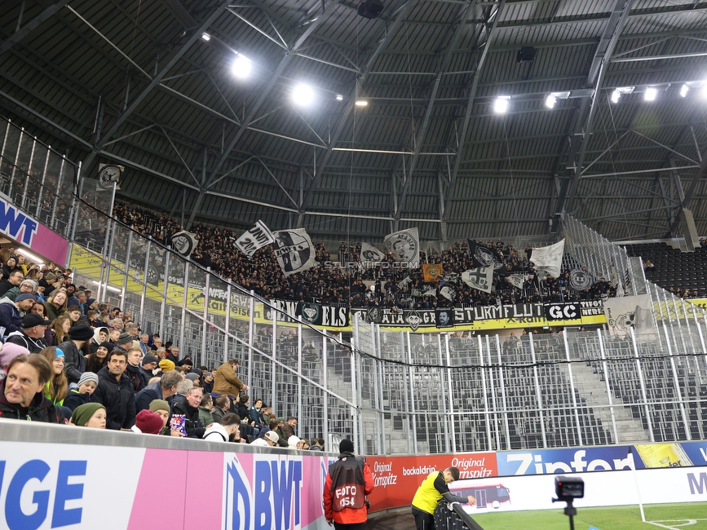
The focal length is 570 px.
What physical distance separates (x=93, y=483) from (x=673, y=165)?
125 ft

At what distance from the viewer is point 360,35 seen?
2558 centimetres

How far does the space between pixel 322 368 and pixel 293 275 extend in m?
17.4

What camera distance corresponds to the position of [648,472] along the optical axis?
42.8ft

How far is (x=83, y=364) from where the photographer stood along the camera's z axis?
650cm

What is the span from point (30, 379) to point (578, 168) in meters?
31.8

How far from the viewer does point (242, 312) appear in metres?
11.5

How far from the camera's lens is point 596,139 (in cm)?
3242

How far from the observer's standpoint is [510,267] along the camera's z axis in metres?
30.6

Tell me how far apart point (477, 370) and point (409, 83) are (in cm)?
1587

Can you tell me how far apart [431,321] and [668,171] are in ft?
63.2

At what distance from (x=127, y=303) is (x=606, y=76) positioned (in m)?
26.8

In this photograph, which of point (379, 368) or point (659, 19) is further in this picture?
point (659, 19)

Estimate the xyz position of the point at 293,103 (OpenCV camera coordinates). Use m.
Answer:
(-2.85, -7.64, 26.98)

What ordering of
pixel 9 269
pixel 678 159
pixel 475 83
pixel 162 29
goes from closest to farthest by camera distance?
1. pixel 9 269
2. pixel 162 29
3. pixel 475 83
4. pixel 678 159

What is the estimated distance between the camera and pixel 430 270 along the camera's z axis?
30.7 m

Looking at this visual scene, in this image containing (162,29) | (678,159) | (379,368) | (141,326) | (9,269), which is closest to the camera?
(9,269)

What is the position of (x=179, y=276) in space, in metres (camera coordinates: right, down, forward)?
(-3.70, 0.23, 12.19)

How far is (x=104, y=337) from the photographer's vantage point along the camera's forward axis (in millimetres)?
7182

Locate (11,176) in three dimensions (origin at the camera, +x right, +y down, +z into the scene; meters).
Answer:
(-7.27, -1.88, 12.22)

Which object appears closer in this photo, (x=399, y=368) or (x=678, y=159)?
(x=399, y=368)

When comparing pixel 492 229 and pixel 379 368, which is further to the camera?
pixel 492 229

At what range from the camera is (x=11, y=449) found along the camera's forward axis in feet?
6.03
